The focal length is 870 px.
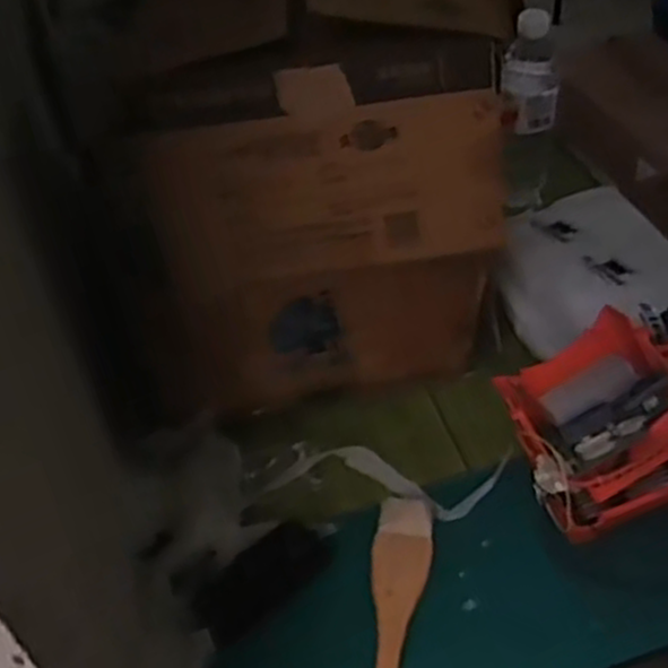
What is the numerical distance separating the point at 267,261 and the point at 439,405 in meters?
0.237

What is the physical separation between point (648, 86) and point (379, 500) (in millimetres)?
1129

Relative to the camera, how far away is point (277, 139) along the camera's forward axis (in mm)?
605

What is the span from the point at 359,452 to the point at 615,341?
0.239 m

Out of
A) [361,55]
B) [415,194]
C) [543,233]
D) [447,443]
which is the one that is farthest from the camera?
[543,233]

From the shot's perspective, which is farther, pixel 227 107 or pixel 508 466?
pixel 508 466

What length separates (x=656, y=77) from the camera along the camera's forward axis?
157.4 cm

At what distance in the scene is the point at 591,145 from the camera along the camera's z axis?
5.068 ft

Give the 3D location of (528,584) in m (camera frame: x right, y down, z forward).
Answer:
(0.156, 0.201, 0.691)

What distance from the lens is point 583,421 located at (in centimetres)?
69.4

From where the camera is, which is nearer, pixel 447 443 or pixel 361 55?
pixel 361 55

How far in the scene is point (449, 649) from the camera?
2.193 ft

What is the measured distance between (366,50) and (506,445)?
373mm

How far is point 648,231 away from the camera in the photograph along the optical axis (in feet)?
2.888

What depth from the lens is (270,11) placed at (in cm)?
62.1

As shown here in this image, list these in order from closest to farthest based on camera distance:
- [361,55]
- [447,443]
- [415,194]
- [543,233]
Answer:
[361,55] < [415,194] < [447,443] < [543,233]

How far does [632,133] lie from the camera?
57.90 inches

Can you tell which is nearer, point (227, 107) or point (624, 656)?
point (227, 107)

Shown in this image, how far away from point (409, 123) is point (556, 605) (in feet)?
1.283

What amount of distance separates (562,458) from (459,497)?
0.384ft

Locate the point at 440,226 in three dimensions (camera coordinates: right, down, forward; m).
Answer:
(0.079, -0.080, 0.643)

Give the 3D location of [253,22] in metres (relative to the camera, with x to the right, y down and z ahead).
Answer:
(-0.057, -0.222, 0.618)

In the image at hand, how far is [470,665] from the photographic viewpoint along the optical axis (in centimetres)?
66.2
